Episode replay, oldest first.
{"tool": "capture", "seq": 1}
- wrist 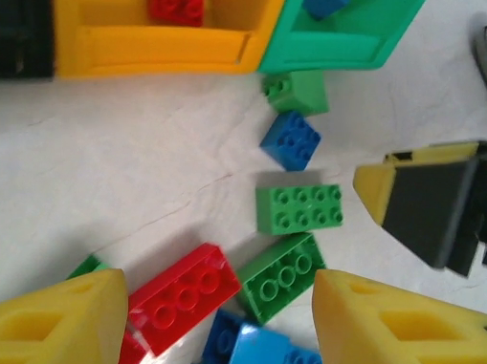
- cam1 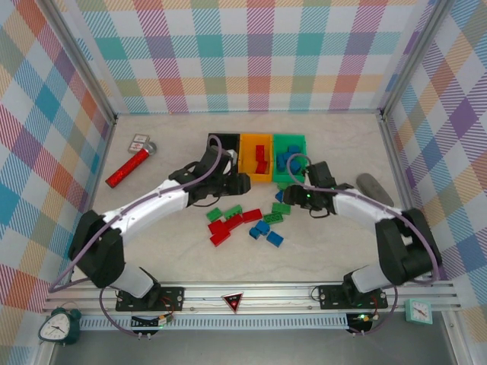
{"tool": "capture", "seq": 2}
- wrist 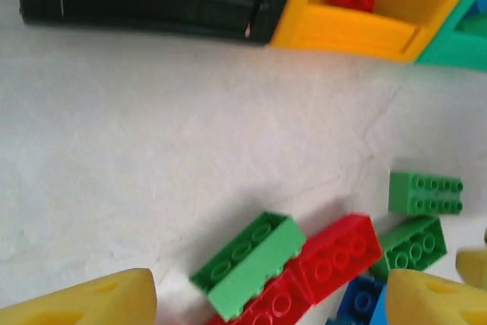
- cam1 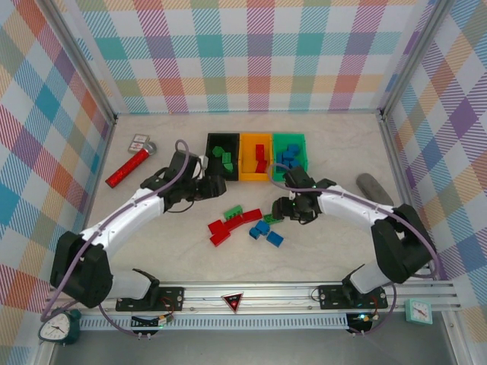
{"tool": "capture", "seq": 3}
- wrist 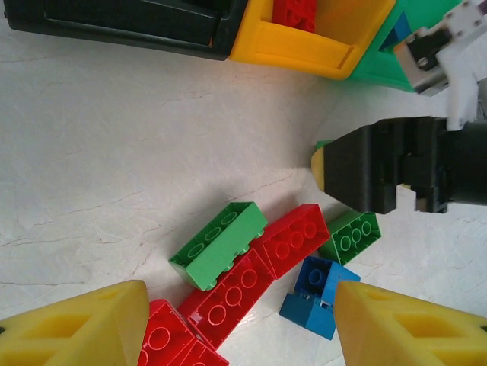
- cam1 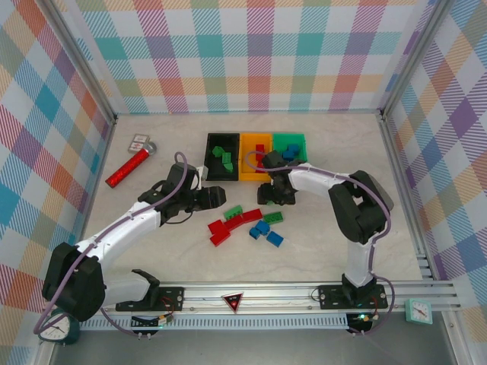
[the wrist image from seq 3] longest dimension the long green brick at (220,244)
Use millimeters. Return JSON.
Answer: {"answer_mm": 65}
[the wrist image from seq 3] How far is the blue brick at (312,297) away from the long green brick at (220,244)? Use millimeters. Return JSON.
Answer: {"answer_mm": 99}
